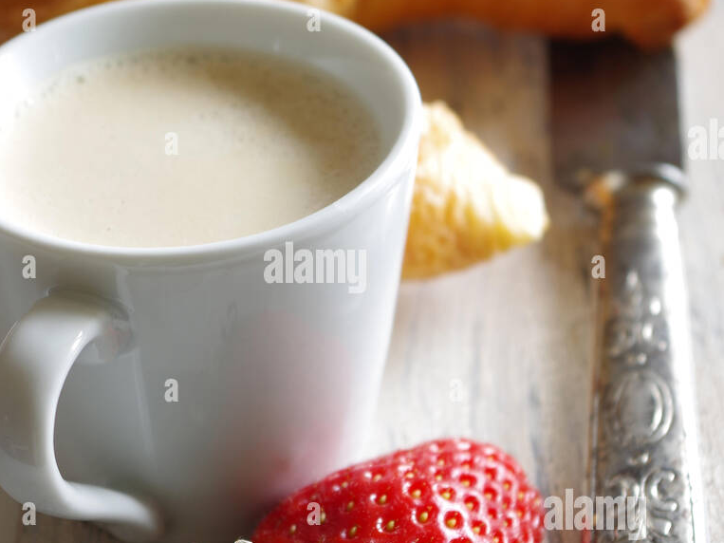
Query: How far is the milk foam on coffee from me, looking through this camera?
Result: 30.2 cm
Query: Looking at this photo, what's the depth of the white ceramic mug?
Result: 27.6 cm
